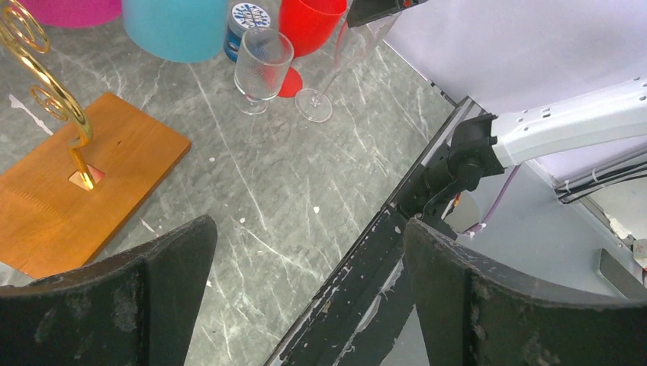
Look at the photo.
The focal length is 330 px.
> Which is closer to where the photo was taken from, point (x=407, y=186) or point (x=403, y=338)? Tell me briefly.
Between point (x=407, y=186) and point (x=403, y=338), the one that comes first in depth is point (x=403, y=338).
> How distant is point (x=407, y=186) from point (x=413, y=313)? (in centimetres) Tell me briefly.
Point (x=413, y=313) and point (x=407, y=186) are 20.0cm apart.
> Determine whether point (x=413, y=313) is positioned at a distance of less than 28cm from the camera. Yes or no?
No.
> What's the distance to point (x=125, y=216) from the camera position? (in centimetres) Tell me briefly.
The range from the camera to point (x=125, y=216) is 35.6cm.
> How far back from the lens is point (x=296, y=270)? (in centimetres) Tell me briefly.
The depth of point (x=296, y=270) is 42.3cm.
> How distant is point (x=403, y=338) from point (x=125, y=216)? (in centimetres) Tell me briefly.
As the crow flies, point (x=125, y=216) to point (x=403, y=338) is 37.3cm.
